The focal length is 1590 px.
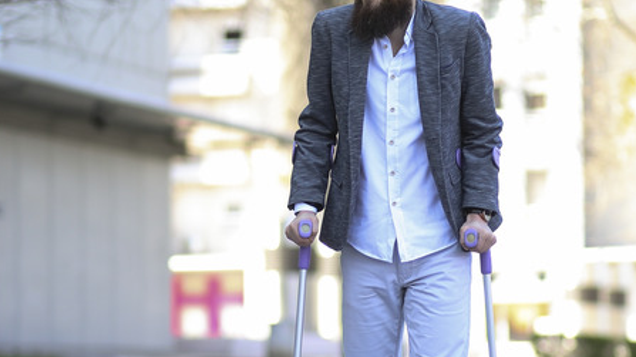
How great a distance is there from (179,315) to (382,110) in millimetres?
61029

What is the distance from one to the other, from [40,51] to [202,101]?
128ft

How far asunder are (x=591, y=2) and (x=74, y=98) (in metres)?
10.3

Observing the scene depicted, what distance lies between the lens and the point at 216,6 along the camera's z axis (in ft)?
69.9

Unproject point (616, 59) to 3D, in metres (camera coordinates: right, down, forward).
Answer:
(10.69, -4.29, 56.42)

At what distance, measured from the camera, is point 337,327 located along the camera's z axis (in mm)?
58888

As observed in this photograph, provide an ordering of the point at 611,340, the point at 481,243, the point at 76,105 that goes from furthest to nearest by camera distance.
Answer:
the point at 611,340
the point at 76,105
the point at 481,243

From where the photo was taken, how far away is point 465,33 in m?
5.45

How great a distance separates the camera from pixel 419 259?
5271mm

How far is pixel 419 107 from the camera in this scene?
5385mm

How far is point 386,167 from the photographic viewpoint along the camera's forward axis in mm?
5341

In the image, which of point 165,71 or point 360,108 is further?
point 165,71

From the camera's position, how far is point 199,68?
205ft

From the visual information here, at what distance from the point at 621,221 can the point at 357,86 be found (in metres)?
55.7

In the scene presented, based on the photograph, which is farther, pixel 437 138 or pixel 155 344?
pixel 155 344

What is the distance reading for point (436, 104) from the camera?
532cm

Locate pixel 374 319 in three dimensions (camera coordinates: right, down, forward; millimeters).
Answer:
(193, 477, 5364)

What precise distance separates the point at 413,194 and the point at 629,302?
56384 mm

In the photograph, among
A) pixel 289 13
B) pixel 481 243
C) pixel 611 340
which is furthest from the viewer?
pixel 611 340

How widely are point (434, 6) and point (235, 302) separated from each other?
193 ft

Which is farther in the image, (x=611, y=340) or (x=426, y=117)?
(x=611, y=340)

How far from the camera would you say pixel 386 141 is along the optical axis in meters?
5.35

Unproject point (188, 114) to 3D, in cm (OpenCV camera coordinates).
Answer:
(-226, -112, 2790)
